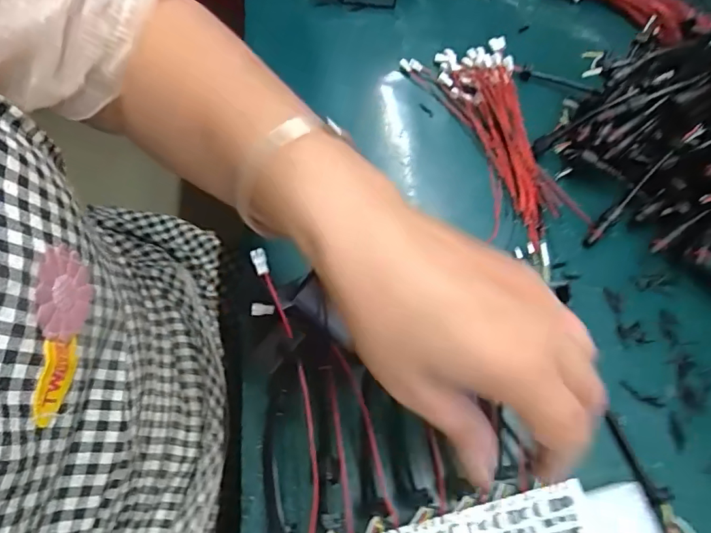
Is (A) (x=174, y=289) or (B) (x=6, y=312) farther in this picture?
(A) (x=174, y=289)

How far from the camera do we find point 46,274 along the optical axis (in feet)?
0.621

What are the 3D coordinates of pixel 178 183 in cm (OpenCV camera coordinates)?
(-29.3, -13.8, 78.4)

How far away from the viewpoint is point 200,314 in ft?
1.250

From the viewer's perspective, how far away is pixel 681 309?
0.324 meters

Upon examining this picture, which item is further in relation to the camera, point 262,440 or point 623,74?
point 623,74

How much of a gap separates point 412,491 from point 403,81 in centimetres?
31.9

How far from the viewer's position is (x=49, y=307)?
0.190m

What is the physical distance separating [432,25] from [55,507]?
0.470m

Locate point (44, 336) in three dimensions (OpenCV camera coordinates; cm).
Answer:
(-12.3, 2.8, 18.7)

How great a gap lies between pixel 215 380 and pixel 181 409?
0.038 meters

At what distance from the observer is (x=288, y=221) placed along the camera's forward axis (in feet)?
0.649

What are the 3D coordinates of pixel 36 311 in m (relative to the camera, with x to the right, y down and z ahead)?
(-0.123, 0.017, 0.183)

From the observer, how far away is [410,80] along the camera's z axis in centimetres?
41.1

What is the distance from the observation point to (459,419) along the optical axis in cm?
19.2

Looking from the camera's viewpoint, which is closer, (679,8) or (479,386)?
(479,386)

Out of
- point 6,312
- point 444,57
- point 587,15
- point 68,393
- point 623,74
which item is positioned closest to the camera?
point 6,312

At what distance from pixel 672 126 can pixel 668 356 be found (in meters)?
0.168

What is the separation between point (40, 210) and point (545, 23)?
50.9cm

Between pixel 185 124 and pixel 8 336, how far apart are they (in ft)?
0.433

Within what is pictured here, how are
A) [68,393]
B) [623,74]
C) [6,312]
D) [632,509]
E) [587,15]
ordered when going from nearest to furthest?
[6,312]
[68,393]
[632,509]
[623,74]
[587,15]

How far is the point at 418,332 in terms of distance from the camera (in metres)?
0.171

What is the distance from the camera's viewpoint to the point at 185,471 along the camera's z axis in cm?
30.7
